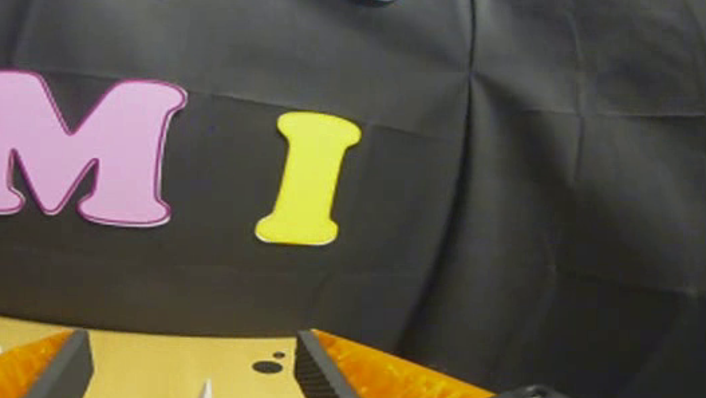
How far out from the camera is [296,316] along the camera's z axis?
32.05 inches

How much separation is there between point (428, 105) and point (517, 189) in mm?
297

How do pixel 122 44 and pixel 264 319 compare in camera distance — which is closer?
pixel 122 44

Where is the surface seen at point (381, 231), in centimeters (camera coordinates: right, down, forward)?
(6.3, 7.5, 85.8)

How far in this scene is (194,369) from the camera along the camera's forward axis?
611 mm

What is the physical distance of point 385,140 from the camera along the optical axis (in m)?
0.814

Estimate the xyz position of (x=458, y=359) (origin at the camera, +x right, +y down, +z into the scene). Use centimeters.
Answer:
(29.8, 41.8, 87.7)

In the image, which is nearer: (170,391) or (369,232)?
(170,391)

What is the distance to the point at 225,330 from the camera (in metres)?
0.745

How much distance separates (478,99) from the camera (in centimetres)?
90.8

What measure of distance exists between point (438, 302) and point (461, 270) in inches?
3.99

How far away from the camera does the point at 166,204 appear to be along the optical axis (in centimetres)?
62.8

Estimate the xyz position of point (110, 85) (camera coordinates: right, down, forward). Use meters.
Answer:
(-0.369, -0.213, 0.535)

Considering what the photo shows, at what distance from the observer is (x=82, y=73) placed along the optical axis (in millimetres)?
506

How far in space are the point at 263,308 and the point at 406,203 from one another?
15.29 inches

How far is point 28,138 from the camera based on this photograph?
482 millimetres

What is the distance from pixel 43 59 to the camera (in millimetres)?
465

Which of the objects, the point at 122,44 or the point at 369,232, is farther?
the point at 369,232

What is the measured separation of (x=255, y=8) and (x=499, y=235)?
2.379ft

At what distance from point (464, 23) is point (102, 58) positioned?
0.817 meters

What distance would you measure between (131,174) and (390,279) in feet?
1.980
